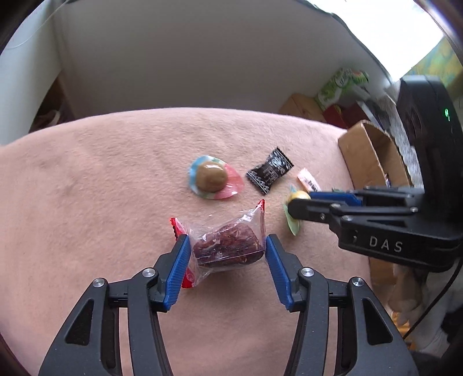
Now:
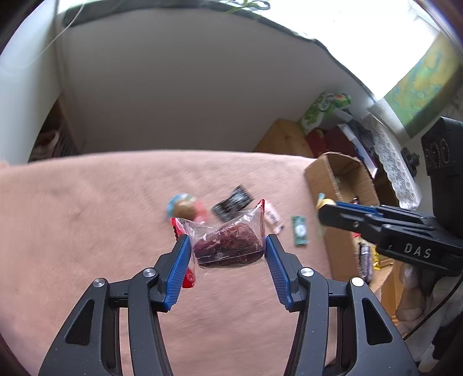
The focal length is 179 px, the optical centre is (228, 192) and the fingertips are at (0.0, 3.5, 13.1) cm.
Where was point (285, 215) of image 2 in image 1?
[325, 186]
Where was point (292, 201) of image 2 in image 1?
[330, 171]
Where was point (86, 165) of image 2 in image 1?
[82, 127]
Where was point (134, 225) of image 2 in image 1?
[143, 197]
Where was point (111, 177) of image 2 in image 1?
[114, 138]
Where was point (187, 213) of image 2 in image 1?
[215, 179]
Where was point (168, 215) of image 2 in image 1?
[190, 182]
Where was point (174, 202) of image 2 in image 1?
[198, 165]
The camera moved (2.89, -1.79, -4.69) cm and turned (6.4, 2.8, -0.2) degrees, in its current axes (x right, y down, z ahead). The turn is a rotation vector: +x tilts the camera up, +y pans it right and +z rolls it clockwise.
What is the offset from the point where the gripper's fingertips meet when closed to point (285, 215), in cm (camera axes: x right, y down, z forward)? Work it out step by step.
Same point in image 1: (325, 186)
Lens distortion: too large to triangulate
Depth ≈ 25.8 cm
Right of the camera ≈ 8.6 cm
Down from the camera ≈ 3.4 cm
From the fingertips = (right, down, depth) - fingertips = (8.6, 3.4, 25.8) - (0.0, 3.5, 13.1) = (8.6, -0.1, 12.7) cm
Between the fingers? no
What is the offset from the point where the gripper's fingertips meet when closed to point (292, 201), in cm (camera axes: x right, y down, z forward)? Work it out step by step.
Same point in image 1: (330, 171)
Lens distortion: too large to triangulate
Depth ≈ 27.5 cm
Right of the camera ≈ 10.3 cm
Down from the camera ≈ 1.5 cm
From the fingertips = (right, down, depth) - fingertips = (10.3, 1.5, 27.5) - (0.0, 3.5, 13.1) = (10.3, -2.0, 14.4) cm
Between the fingers? no
